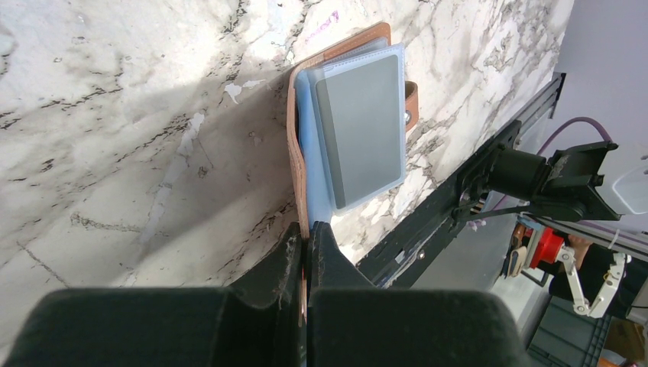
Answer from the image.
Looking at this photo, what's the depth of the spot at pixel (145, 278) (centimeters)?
14.6 centimeters

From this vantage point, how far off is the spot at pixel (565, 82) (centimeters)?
61.5 centimeters

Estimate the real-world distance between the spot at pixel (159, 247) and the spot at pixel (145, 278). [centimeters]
1.5 centimeters

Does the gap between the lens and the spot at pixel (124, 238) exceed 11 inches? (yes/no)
No

